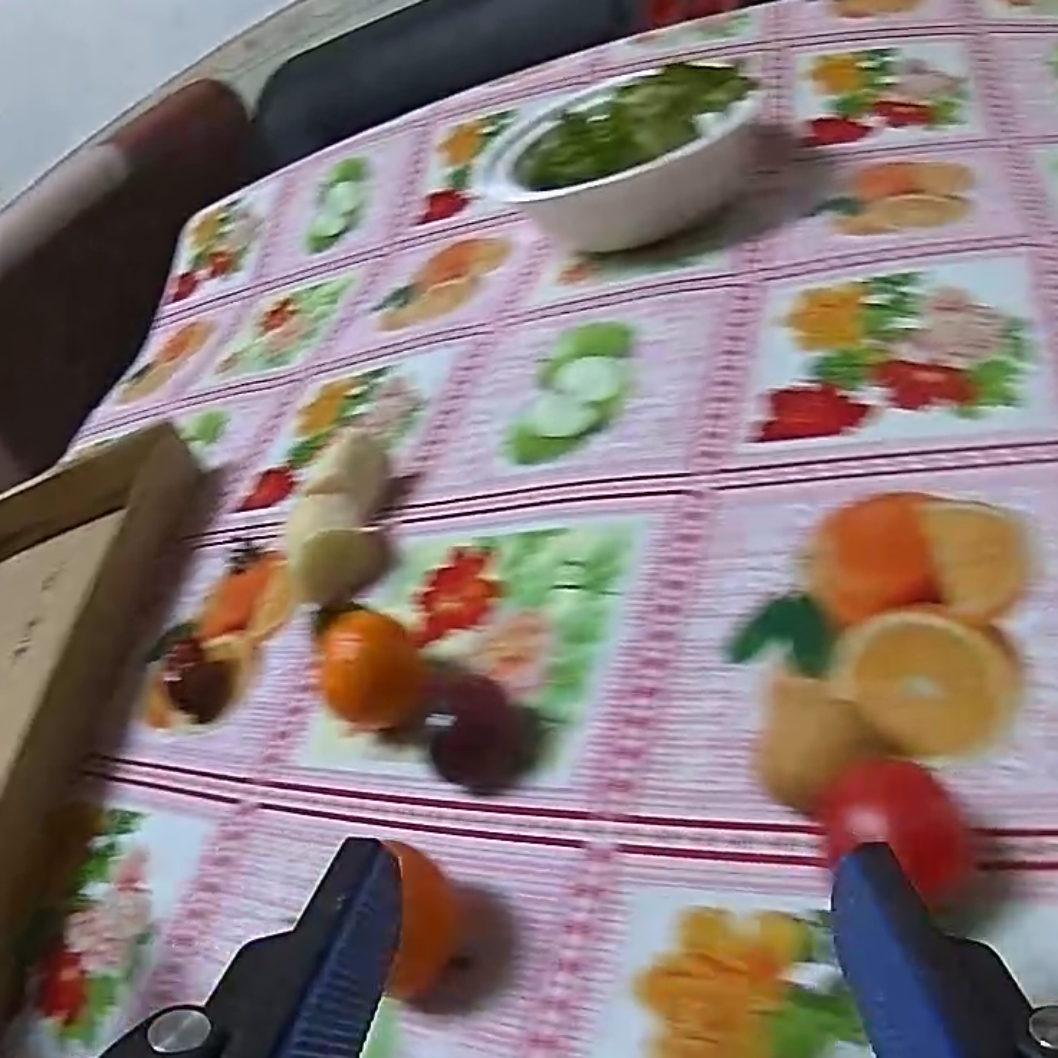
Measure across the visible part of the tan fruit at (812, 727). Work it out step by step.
Actual size ≈ 2.5 cm
Edges: (756, 777), (844, 700)
Size in the image = √((844 − 756)² + (777 − 700)²) = 117 px
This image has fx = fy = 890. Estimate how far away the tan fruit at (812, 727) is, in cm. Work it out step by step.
Distance from the camera = focal length × actual size / size in the image = 890 × 2.5 / 117 = 19.0 cm
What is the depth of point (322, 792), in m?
0.251
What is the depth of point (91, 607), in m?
0.318
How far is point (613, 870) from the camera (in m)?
0.201
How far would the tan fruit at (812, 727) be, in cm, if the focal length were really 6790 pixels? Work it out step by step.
Distance from the camera = focal length × actual size / size in the image = 6790 × 2.5 / 117 = 145.1 cm
